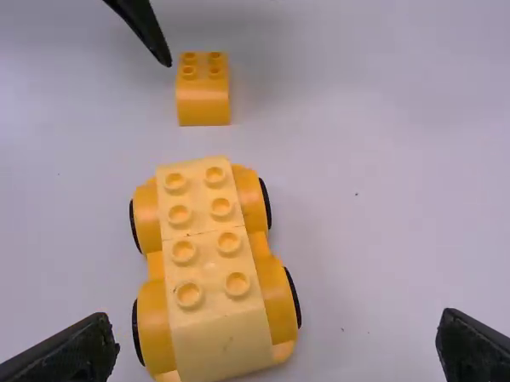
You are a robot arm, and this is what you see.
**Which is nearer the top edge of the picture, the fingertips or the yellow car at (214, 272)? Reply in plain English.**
The yellow car at (214, 272) is closer to the top edge than the fingertips.

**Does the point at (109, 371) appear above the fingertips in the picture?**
No.

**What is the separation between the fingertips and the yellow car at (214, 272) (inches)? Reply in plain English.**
The gap between the jaw tips and the yellow car at (214, 272) is about 1.2 in.

